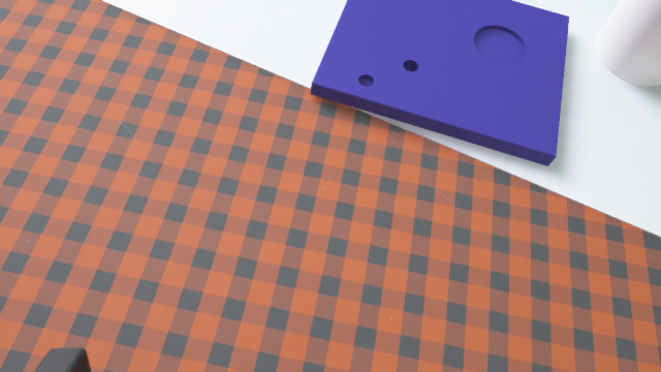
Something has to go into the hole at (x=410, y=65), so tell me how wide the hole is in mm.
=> 10 millimetres.
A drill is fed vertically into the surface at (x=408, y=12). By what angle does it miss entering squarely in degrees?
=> 0 deg.
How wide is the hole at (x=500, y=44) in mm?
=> 35 millimetres.
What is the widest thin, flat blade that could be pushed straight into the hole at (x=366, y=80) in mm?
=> 9 millimetres.
